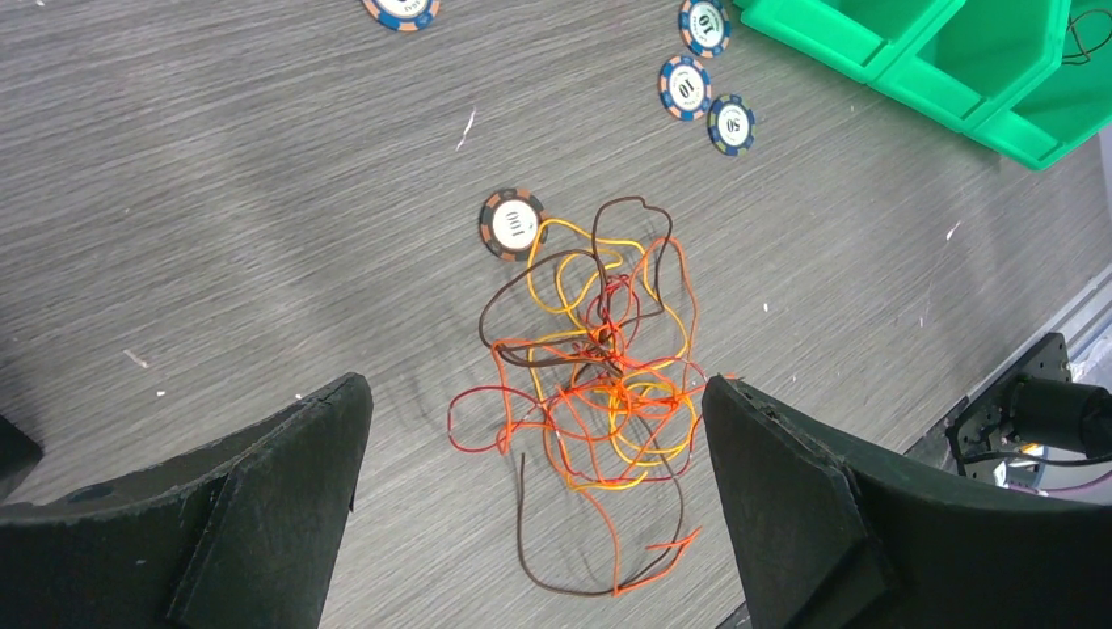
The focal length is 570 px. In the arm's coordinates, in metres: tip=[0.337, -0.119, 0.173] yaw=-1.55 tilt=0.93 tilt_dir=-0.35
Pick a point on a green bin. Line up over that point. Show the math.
Green bin: at (855, 33)
Spot straight below the gripper: (414, 343)
Offset right in the picture ≈ 0.276 m
Offset up in the picture ≈ 0.195 m
Picture right, in the arm's axes = (cos(yaw), sin(yaw)) = (cos(-1.55), sin(-1.55)) = (0.021, -1.000)
Picture up, in the arm's axes = (-sin(yaw), cos(yaw)) = (1.000, 0.021)
Move = offset right · picture right + offset up · picture up = 0.276 · (0.021, -1.000) + 0.195 · (1.000, 0.021) = (0.201, -0.272) m
New position = tip + move = (0.337, -0.119) + (0.201, -0.272) = (0.538, -0.391) m
Distance to move = √(0.201² + (-0.272)²) = 0.338 m
Already lined up (within 0.02 m)? 0.338 ≥ 0.02, so no
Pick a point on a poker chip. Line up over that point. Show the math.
Poker chip: at (685, 79)
Spot straight below the gripper: (414, 343)
Offset right in the picture ≈ 0.169 m
Offset up in the picture ≈ 0.162 m
Picture right, in the arm's axes = (cos(yaw), sin(yaw)) = (cos(-1.55), sin(-1.55)) = (0.021, -1.000)
Picture up, in the arm's axes = (-sin(yaw), cos(yaw)) = (1.000, 0.021)
Move = offset right · picture right + offset up · picture up = 0.169 · (0.021, -1.000) + 0.162 · (1.000, 0.021) = (0.166, -0.166) m
New position = tip + move = (0.337, -0.119) + (0.166, -0.166) = (0.503, -0.285) m
Distance to move = √(0.166² + (-0.166)²) = 0.235 m
Already lined up (within 0.02 m)? 0.235 ≥ 0.02, so no
